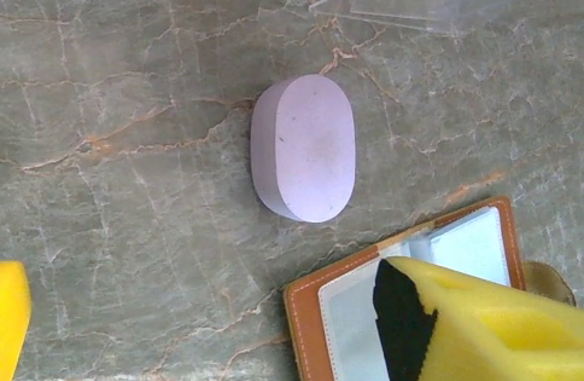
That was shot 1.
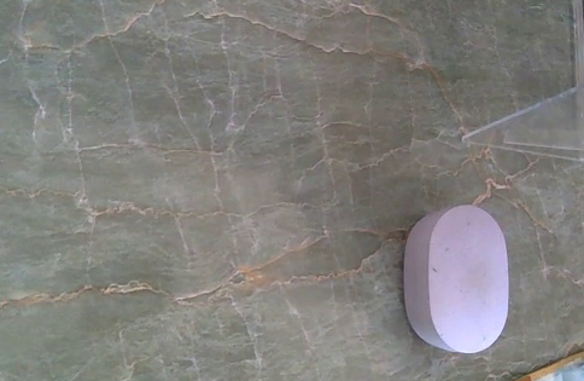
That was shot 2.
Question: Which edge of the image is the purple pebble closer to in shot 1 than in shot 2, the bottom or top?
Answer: top

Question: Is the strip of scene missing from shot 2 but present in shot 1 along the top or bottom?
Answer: bottom

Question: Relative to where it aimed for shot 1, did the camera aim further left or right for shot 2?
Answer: left

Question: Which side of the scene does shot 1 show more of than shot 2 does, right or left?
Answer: right

